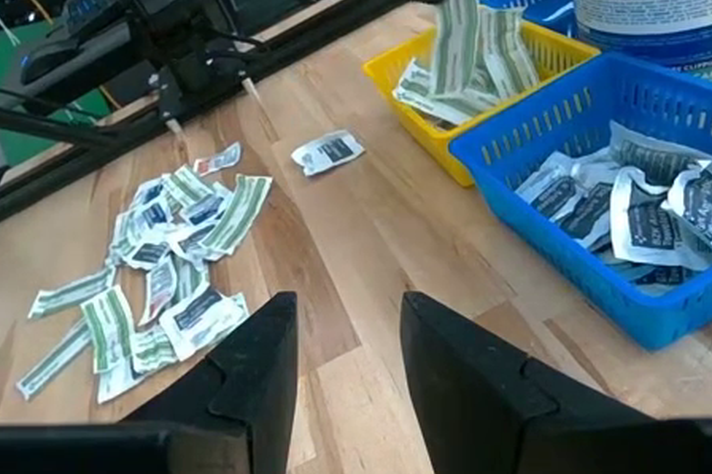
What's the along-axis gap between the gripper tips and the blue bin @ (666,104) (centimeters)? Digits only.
18.0
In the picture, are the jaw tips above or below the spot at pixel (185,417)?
above
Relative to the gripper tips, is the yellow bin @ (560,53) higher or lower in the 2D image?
higher
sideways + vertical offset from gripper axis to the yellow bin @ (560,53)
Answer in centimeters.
right by 15.8, up by 4.1
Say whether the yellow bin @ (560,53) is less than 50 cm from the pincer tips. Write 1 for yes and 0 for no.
1
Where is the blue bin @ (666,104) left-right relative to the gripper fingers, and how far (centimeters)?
right by 18.1
